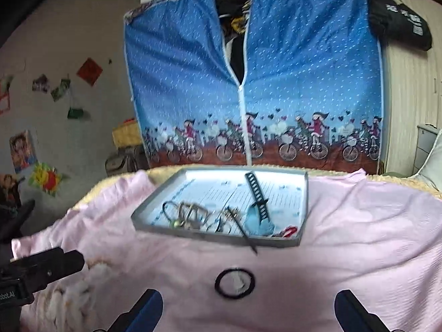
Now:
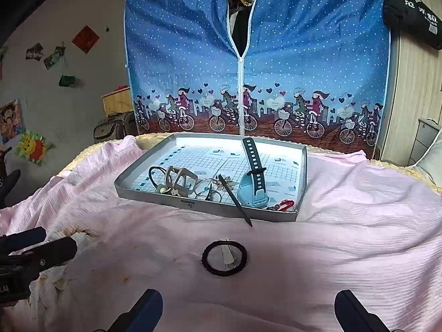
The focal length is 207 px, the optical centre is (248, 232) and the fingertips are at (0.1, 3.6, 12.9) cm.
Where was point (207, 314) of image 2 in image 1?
out of view
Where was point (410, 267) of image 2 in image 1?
[410, 278]
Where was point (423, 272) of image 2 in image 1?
[422, 281]
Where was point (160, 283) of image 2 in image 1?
[178, 307]
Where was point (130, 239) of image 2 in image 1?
[148, 269]
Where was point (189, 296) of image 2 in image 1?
[203, 318]
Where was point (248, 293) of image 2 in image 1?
[256, 313]
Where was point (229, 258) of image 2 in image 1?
[239, 283]
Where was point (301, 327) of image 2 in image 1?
out of view
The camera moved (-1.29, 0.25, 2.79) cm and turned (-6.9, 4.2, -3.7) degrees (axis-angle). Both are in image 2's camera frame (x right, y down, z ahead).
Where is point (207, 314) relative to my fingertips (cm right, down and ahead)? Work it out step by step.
In image 1: out of view, so can't triangulate
Depth: about 18.2 cm
Right of the camera: about -3.9 cm
Down from the camera: about 7.8 cm
Offset = (right, down, depth) - fingertips = (-3.9, 7.8, 18.2) - (0.1, 3.6, 12.9) = (-4.0, 4.2, 5.3) cm
Is that point where the fingertips would close? no
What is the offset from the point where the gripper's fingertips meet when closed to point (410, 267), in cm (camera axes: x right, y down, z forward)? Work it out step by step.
In image 1: (410, 278)
Lens distortion: too large to triangulate
Depth: about 21.2 cm
Right of the camera: about 21.8 cm
Down from the camera: about 4.8 cm
Offset = (right, down, depth) - fingertips = (21.8, 4.8, 21.2) - (0.1, 3.6, 12.9) = (21.7, 1.2, 8.3) cm
Is that point where the fingertips would close? no
